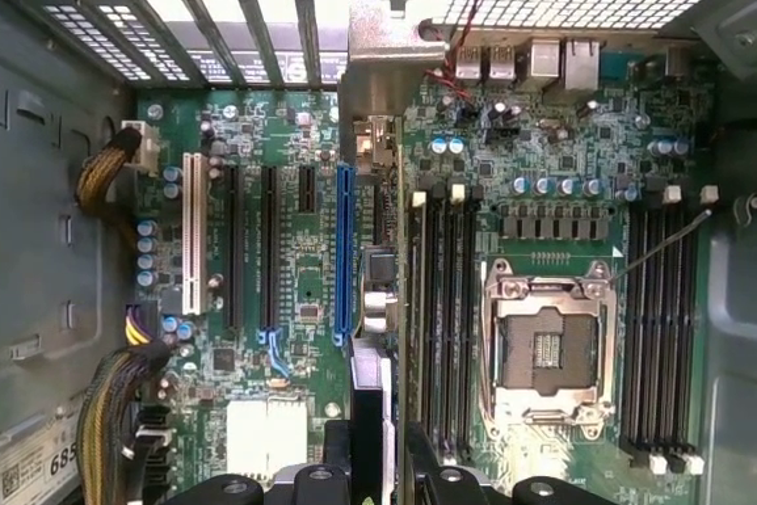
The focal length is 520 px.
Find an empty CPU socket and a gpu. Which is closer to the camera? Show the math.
Empty CPU socket: at (547, 340), depth ≈ 29.0 cm
Gpu: at (369, 396), depth ≈ 13.5 cm
Depths: 13.5 < 29.0
Closer: gpu
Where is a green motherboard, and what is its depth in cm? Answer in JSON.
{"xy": [299, 180], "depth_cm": 28.4}
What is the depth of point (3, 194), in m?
0.185
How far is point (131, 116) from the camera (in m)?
0.283
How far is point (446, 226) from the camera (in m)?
0.283
